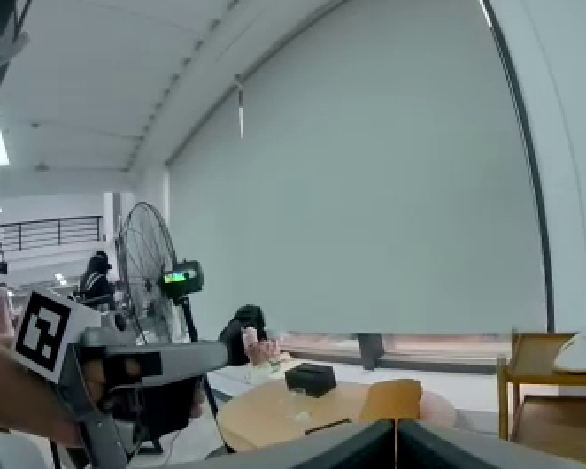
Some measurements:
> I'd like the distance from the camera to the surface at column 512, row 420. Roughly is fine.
42 centimeters
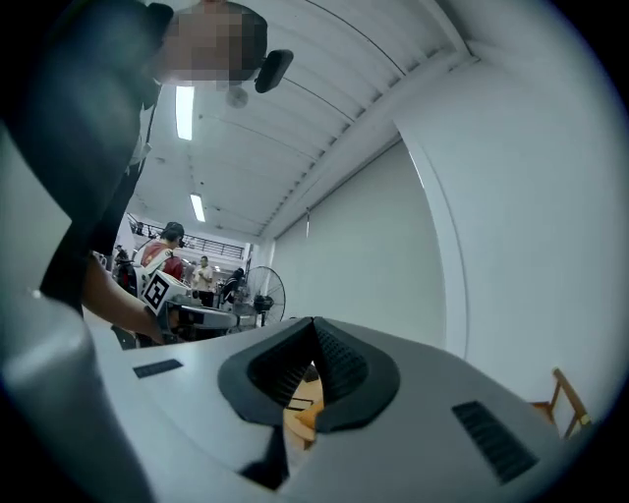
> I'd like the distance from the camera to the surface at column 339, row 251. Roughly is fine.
160 centimeters
